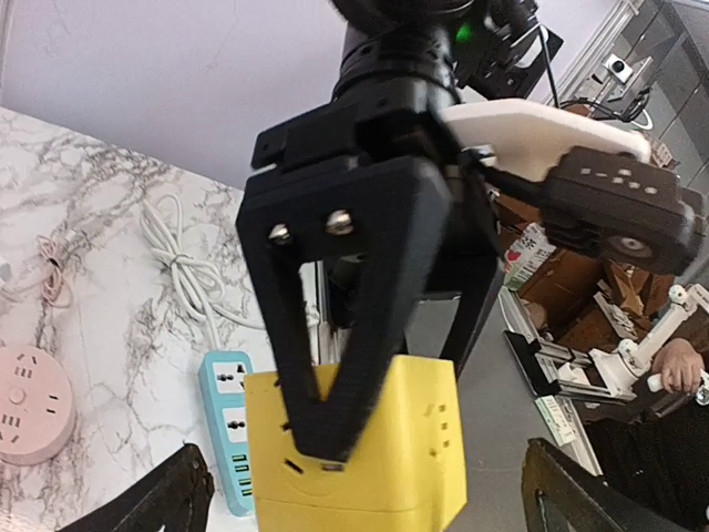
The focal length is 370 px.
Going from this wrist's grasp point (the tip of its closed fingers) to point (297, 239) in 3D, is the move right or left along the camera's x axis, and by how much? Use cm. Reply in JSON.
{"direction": "left", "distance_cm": 2.0}

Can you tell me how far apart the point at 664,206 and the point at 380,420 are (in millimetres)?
96

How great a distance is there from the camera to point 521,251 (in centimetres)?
89.7

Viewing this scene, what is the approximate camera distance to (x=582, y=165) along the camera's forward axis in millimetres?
93

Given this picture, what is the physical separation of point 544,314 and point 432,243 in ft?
9.903

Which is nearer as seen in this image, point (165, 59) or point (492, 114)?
point (492, 114)

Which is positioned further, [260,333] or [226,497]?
[260,333]

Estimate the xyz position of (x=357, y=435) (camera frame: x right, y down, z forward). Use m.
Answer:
(-0.001, 0.041, 0.090)

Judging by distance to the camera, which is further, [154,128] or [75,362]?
[154,128]

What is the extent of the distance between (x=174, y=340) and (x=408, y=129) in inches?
13.89

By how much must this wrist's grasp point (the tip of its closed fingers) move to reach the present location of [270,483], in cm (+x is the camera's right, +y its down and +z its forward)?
(-2.9, 1.3, 1.0)

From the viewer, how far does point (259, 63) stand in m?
0.525

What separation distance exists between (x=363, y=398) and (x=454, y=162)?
0.267 ft

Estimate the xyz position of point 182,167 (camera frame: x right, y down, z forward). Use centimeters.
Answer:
(-32.4, -19.1, 60.7)

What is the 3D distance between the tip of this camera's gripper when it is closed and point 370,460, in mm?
5

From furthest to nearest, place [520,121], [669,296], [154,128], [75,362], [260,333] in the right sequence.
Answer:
[669,296], [154,128], [260,333], [75,362], [520,121]

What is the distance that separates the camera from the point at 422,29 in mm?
135

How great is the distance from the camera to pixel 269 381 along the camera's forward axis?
111 mm

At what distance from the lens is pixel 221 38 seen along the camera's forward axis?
48.7cm

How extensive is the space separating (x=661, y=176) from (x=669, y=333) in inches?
38.58

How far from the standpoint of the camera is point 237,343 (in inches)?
15.91

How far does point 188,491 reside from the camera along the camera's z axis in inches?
3.13

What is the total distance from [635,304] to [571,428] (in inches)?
104.84

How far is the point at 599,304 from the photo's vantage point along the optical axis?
247.0 cm

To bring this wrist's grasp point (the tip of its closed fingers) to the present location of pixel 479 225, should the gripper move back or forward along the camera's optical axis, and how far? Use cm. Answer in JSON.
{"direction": "forward", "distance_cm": 3.8}

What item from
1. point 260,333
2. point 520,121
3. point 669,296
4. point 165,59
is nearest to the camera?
point 520,121

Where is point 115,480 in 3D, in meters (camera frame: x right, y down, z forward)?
(-0.202, 0.170, 0.230)
